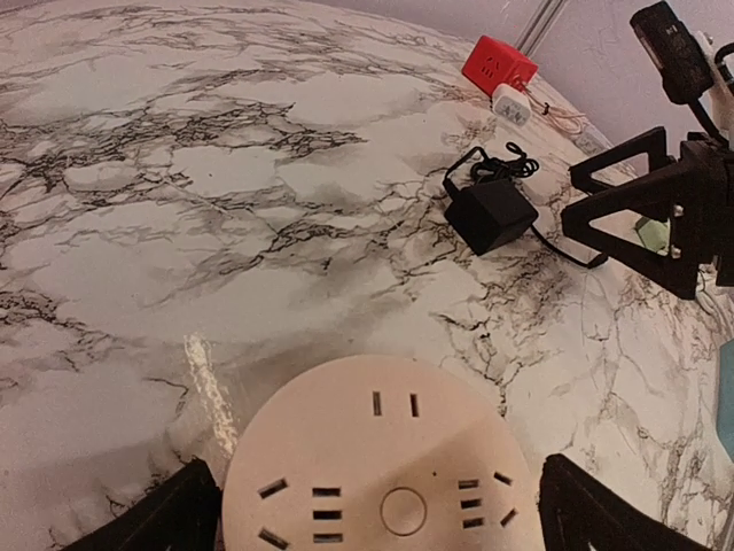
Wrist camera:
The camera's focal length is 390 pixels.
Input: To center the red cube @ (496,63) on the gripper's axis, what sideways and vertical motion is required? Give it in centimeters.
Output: 13.9 centimeters right and 15.8 centimeters up
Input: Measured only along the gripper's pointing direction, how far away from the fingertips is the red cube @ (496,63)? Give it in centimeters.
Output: Around 39.4 centimeters
